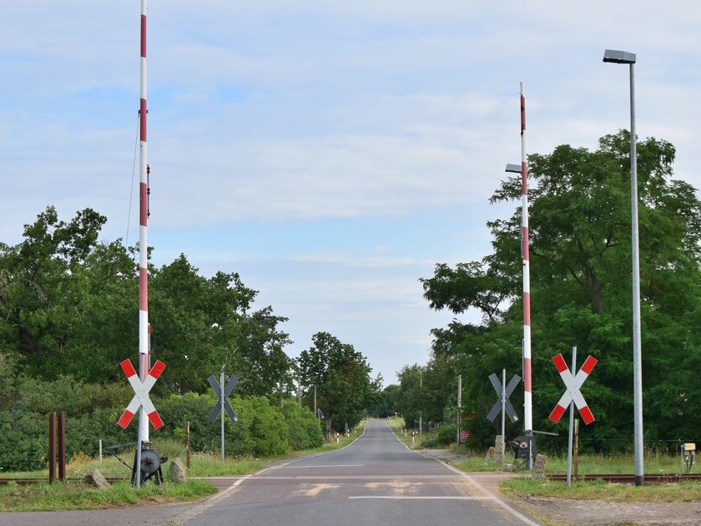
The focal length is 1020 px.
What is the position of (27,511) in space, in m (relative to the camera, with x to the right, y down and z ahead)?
(-5.75, 4.43, 18.38)

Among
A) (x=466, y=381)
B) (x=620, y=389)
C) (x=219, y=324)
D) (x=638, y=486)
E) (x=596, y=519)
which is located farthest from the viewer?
(x=219, y=324)

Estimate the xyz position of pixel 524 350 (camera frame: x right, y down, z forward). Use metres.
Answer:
(4.82, 2.41, 28.07)

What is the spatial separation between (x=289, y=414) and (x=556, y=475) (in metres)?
47.7

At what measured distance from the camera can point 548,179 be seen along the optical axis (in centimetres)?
4973

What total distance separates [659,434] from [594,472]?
17622mm

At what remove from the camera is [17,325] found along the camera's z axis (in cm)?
5966

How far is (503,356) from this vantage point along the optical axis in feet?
146

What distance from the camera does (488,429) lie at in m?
52.0

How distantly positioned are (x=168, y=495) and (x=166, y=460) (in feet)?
6.30

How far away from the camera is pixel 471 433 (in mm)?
53941

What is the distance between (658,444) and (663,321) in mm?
6539

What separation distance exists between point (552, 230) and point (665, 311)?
732cm

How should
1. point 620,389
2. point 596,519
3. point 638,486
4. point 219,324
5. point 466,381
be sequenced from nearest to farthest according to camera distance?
point 596,519
point 638,486
point 620,389
point 466,381
point 219,324

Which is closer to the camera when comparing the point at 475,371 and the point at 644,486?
the point at 644,486

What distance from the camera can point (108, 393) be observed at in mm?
46894

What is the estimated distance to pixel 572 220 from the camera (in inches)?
1792

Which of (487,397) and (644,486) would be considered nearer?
(644,486)

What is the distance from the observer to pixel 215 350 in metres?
58.4

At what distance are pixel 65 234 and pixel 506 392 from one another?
127 ft

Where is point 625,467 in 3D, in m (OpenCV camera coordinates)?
(8.12, 6.05, 29.88)

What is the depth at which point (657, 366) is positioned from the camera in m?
43.7

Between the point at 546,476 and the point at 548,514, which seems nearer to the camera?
the point at 548,514
